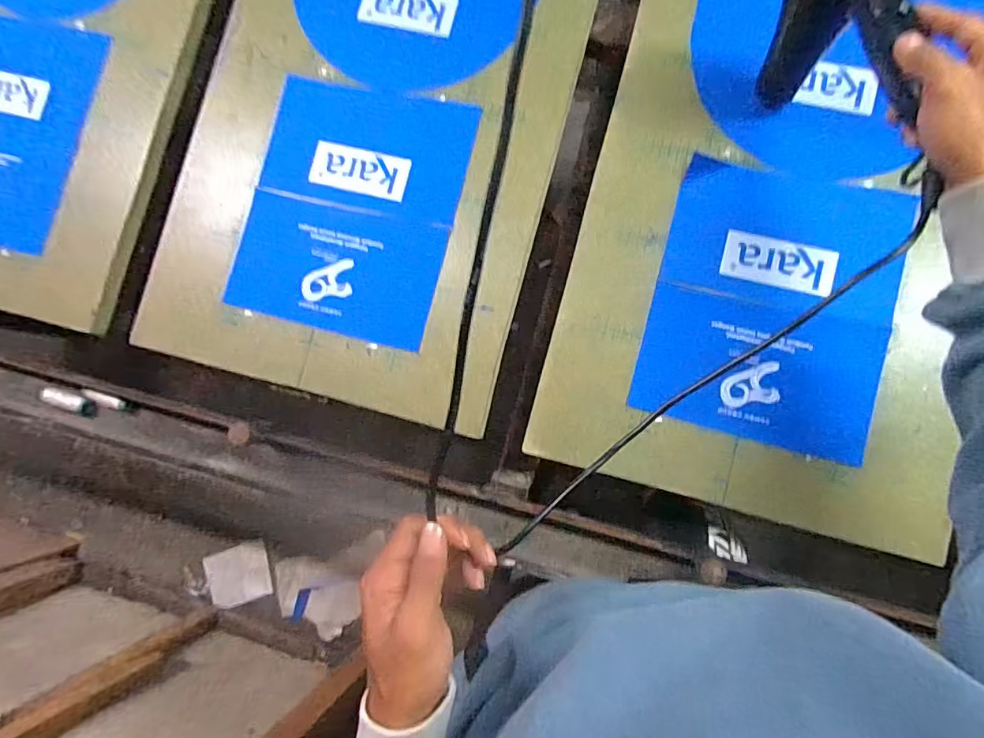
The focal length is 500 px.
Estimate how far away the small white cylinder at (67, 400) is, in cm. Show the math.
Edge pixels: (39, 393), (97, 409)
Physical size ≈ 7.2 cm
Apparent size = √((97 − 39)² + (409 − 393)²) = 60 px
Distance from the camera = focal length × physical size ÷ apparent size = 500 × 7.2 ÷ 60 = 60.0 cm
